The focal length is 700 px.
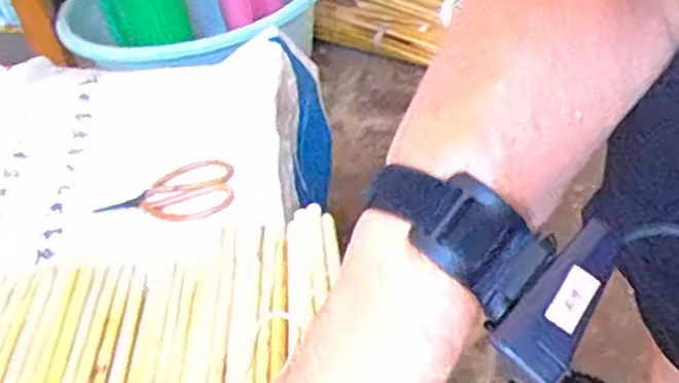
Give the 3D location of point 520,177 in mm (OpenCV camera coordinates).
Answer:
(71, -5, 274)

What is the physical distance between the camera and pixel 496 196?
271 millimetres

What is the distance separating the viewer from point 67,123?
0.690 metres

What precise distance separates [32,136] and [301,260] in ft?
1.123

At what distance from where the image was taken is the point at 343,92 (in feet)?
4.126

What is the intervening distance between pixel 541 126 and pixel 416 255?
0.069 metres

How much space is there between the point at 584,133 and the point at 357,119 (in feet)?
2.987

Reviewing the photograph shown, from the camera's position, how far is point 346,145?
1133 mm

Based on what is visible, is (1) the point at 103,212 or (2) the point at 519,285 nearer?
(2) the point at 519,285

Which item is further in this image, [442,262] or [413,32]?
[413,32]

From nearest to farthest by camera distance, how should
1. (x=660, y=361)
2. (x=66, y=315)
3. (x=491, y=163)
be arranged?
(x=491, y=163) → (x=66, y=315) → (x=660, y=361)

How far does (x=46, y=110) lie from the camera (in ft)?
2.283

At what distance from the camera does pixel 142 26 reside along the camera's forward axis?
1271 mm

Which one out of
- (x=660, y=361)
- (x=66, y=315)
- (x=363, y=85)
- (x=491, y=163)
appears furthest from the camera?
(x=363, y=85)

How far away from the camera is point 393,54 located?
1.340 meters

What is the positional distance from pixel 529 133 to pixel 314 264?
0.803 feet

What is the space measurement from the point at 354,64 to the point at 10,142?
770 mm

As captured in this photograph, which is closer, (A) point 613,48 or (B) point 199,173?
(A) point 613,48

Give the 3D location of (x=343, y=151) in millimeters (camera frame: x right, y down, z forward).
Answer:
(6, -64, 1127)

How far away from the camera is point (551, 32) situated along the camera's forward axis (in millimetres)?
265

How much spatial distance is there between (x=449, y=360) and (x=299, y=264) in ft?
0.746

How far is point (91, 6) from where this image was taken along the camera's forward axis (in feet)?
3.785

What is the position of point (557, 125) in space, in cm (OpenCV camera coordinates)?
(8.5, -2.6, 27.3)
